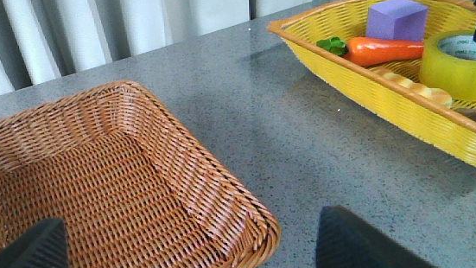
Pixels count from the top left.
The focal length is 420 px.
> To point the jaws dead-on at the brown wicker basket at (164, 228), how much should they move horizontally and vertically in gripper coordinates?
Left 32 mm; down 157 mm
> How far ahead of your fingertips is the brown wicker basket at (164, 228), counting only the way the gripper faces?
253 mm
